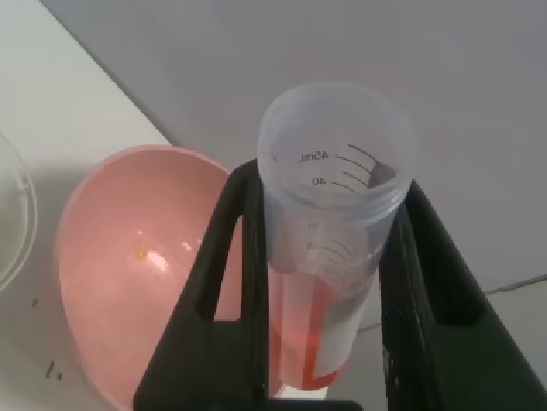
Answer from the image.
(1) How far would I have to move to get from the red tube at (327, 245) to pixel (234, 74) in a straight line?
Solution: I get 23.4 centimeters.
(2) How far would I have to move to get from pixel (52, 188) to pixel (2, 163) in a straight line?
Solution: I get 3.0 centimeters.
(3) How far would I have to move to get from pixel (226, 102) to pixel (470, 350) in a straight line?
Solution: I get 27.7 centimeters.
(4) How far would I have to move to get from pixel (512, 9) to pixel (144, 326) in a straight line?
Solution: I get 27.0 centimeters.
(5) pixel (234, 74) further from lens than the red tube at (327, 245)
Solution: Yes.
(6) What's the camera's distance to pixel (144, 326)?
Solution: About 26.9 centimeters from the camera.
